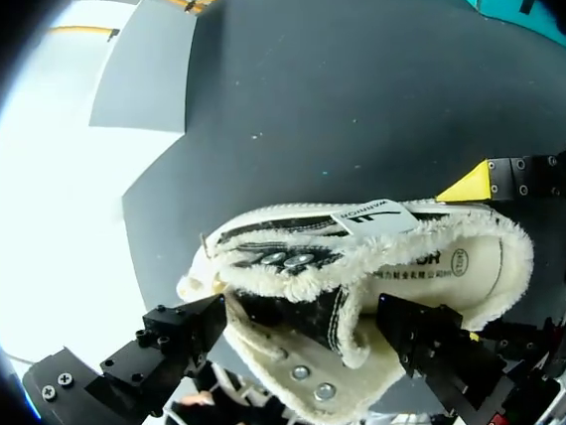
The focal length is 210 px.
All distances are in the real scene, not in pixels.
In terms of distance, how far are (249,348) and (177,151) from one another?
0.27m

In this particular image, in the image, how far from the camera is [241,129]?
19.9 cm

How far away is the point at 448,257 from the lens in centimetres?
9.9

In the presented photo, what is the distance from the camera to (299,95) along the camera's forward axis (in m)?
0.16

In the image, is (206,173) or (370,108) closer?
(370,108)

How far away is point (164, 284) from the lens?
34.6 centimetres

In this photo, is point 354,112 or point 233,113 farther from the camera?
point 233,113

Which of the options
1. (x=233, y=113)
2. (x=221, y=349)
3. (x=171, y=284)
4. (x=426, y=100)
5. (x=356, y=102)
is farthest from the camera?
(x=171, y=284)

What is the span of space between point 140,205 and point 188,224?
207 mm

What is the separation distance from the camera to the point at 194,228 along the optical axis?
25.7 cm

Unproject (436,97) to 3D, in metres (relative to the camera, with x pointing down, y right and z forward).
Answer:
(-0.085, 0.106, 0.103)

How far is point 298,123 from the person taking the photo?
0.17 meters

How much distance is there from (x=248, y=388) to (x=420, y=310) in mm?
1945

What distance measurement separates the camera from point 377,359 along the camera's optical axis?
0.08 metres

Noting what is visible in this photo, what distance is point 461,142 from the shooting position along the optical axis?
0.10 metres

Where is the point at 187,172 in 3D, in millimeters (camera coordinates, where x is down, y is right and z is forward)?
(-54, -128, 256)

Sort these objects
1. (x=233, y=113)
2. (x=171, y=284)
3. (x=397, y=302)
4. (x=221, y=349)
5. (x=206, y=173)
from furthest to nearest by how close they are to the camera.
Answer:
(x=171, y=284) → (x=221, y=349) → (x=206, y=173) → (x=233, y=113) → (x=397, y=302)

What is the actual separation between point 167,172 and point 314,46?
0.27 m

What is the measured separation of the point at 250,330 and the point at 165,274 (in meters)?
0.30

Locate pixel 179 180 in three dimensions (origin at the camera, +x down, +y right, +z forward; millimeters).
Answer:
(-47, -147, 269)

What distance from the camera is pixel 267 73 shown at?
0.582 feet

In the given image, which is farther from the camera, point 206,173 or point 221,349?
point 221,349

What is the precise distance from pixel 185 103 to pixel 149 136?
0.07 metres
